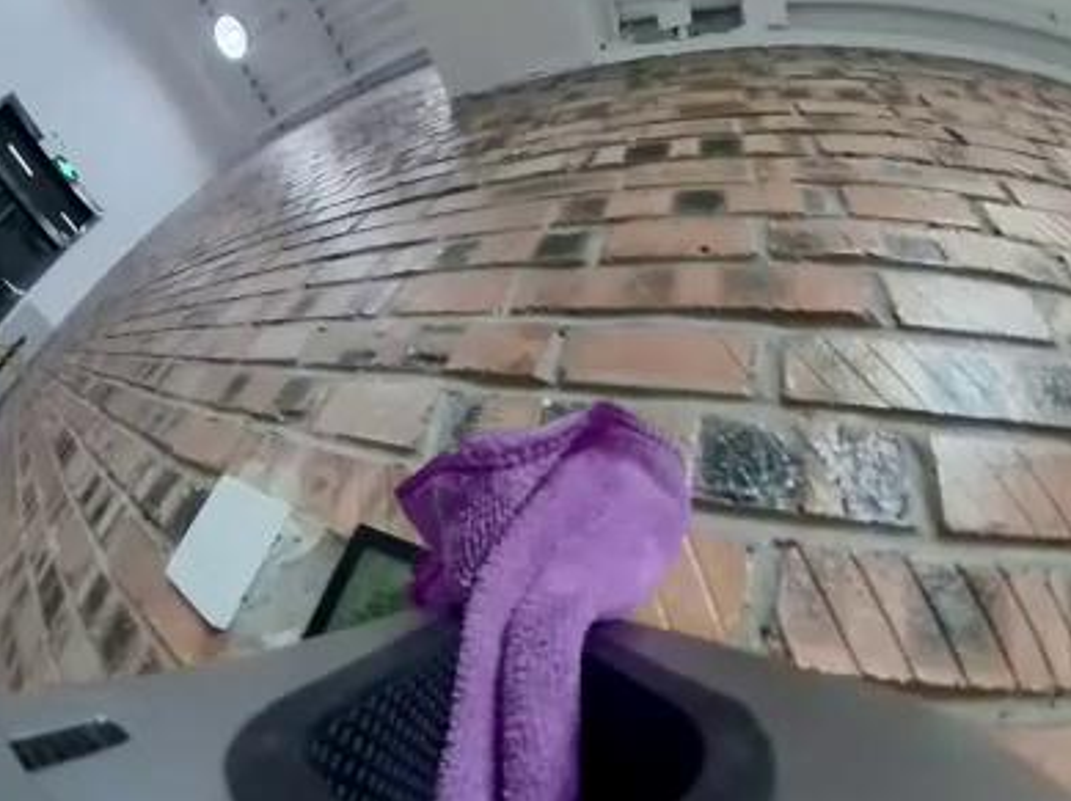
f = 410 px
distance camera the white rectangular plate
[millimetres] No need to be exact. 248
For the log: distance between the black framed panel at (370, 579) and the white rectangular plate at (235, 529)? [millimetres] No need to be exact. 134
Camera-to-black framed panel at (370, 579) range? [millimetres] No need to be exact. 186
